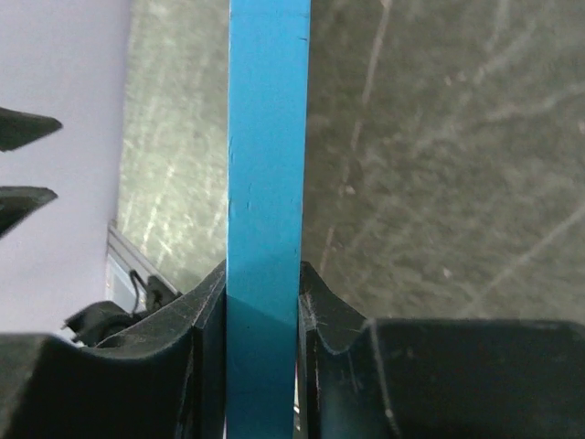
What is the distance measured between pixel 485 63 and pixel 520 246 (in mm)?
128

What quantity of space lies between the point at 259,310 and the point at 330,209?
285 mm

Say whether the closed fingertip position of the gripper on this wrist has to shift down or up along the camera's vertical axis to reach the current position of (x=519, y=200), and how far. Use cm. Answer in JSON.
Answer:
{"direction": "up", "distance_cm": 3.1}

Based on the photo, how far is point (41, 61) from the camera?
60.8cm

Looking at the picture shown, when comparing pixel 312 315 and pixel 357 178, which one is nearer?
pixel 312 315

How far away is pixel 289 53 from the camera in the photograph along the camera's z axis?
97mm

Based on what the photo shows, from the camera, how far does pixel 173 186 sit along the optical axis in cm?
59.9

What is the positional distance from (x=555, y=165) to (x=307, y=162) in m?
0.213

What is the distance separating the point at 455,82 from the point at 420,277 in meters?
0.152

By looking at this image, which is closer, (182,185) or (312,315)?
(312,315)

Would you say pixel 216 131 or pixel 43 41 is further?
pixel 43 41

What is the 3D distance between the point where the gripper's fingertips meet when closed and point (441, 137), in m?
0.213

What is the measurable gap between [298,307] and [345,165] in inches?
10.88

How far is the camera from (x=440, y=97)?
11.86 inches

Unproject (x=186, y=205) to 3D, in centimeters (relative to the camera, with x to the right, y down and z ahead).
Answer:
(-15.7, -2.1, 57.8)

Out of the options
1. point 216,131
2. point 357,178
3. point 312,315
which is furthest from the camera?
point 216,131

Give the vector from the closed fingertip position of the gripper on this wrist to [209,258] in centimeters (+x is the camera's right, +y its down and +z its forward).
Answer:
(-10.5, 3.6, 39.6)

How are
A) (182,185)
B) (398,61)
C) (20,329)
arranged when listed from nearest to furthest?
(398,61) → (182,185) → (20,329)

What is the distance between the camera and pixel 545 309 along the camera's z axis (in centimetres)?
26.5

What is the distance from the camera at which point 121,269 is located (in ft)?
2.508

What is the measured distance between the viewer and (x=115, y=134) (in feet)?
2.400

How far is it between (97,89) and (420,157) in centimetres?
60.0

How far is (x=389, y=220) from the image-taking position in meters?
0.342

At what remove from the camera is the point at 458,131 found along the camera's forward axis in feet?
0.964

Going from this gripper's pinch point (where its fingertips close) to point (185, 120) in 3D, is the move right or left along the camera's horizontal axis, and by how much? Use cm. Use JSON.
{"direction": "left", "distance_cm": 14.4}

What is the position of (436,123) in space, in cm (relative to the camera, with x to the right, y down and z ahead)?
(11.0, -7.3, 30.4)

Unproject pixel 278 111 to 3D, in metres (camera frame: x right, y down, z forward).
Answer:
(-0.004, -0.027, 0.099)
